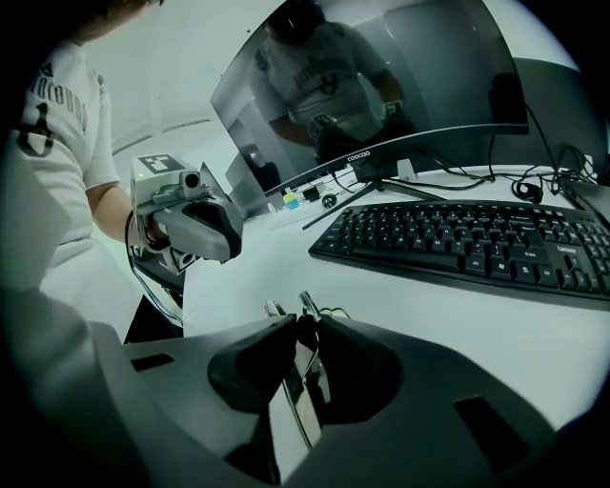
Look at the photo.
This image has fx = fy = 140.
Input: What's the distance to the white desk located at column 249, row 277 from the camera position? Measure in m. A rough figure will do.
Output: approximately 0.29 m
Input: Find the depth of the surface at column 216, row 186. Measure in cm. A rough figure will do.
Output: approximately 73 cm
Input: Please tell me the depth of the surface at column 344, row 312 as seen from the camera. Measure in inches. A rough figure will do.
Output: approximately 5 in
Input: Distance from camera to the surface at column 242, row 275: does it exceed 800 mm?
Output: no
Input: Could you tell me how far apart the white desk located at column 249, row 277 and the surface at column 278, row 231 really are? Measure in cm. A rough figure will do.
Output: approximately 20 cm
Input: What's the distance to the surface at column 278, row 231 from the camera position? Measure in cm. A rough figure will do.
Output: approximately 45 cm
